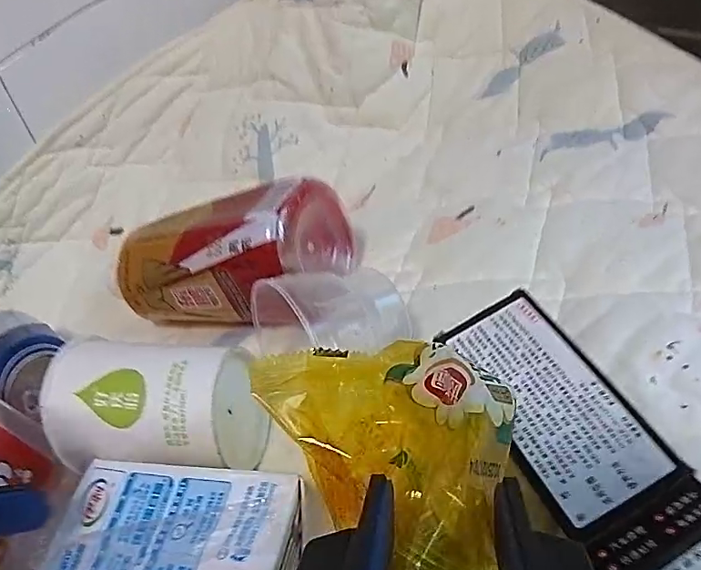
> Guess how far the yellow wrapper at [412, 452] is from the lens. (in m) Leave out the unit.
0.13
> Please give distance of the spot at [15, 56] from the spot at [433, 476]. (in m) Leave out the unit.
0.49
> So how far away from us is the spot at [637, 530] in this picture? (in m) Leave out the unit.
0.13
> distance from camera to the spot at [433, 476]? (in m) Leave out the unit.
0.12
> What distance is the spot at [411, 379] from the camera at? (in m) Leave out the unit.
0.14
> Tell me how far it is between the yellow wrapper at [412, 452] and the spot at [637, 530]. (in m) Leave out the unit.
0.07
